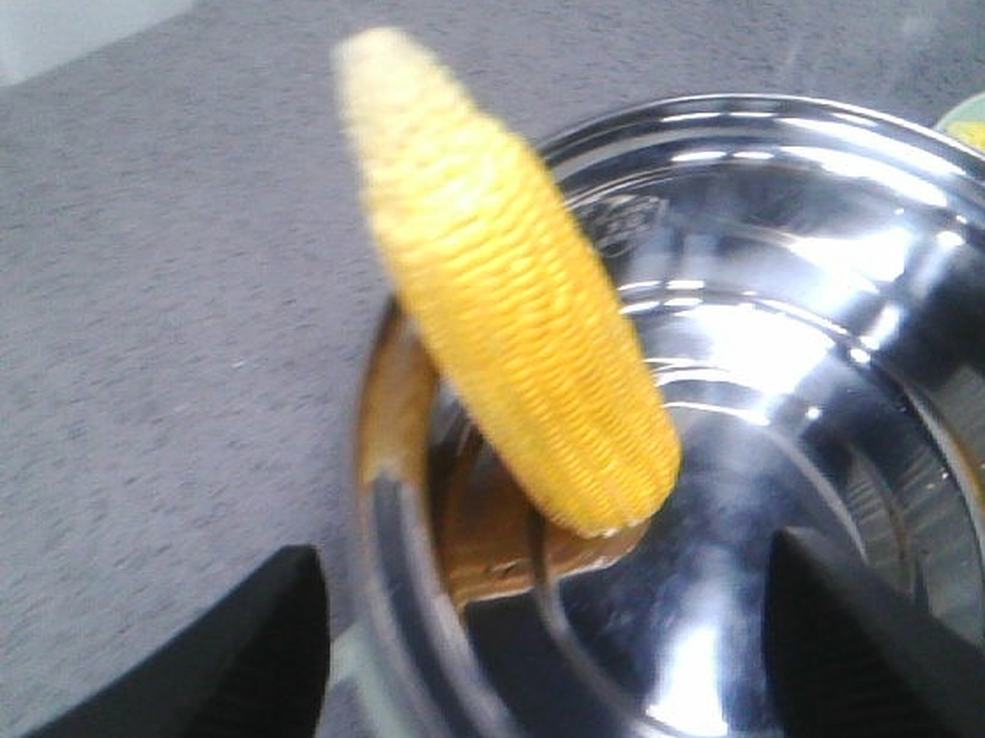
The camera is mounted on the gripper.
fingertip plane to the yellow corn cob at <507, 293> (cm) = 7.9
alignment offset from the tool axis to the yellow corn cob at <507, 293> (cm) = 0.7 left, then 2.0 up
